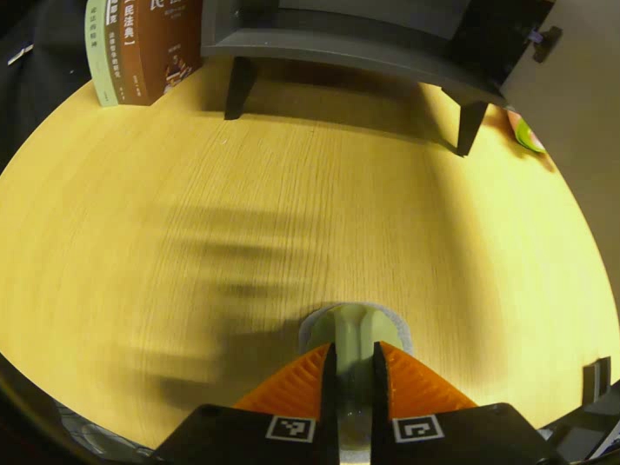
Estimate the camera's range to the point at (356, 154). Answer: 325 millimetres, roughly.
How far are the worktop at (163, 232) and the point at (356, 154) from each other? Answer: Best guess: 241 millimetres.
Which is further off, the worktop at (163, 232) or the point at (451, 395)? Answer: The worktop at (163, 232), I'd say.
What's the distance from my viewpoint to the point at (177, 283)? Answer: The camera is 225 millimetres from the point at (177, 283).
what depth is the point at (246, 406) at Answer: The point at (246, 406) sits about 86 millimetres away.
